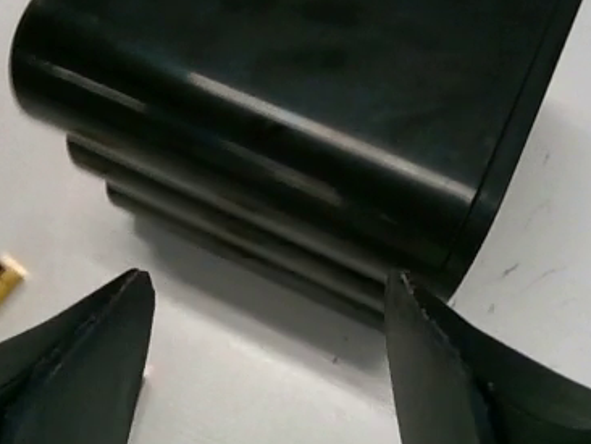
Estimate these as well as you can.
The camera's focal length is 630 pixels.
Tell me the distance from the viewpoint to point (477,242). Measured from the camera, point (477,242) is 20.7cm away.
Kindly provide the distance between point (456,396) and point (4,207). Point (4,207) lies at a distance from point (456,396) of about 38.5cm.
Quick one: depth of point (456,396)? The depth of point (456,396) is 9.1cm.
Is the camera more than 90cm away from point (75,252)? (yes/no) No.
